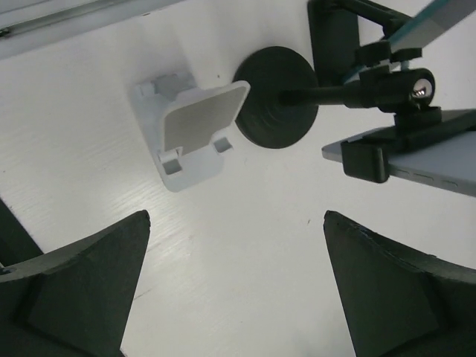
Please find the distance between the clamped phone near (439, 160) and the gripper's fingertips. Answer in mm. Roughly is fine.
112
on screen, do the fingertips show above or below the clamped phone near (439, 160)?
below
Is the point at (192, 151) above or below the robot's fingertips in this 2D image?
above
